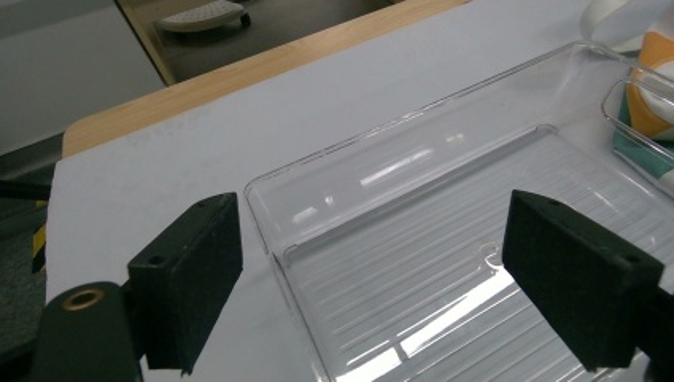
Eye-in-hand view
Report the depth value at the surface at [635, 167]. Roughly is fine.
26cm.

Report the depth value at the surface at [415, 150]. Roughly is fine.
30cm.

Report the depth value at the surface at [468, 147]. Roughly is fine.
29cm.

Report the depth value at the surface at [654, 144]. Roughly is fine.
24cm.

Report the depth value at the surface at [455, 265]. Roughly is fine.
23cm.

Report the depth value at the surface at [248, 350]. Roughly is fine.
21cm.

